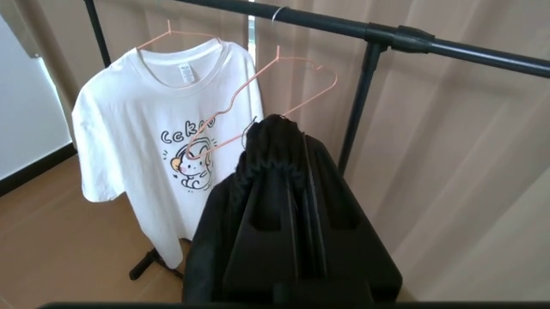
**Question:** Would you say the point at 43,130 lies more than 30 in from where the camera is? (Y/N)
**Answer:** Y

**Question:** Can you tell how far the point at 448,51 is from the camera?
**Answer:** 36 cm

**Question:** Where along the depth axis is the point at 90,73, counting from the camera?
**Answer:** 132 cm

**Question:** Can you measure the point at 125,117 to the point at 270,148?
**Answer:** 64 cm

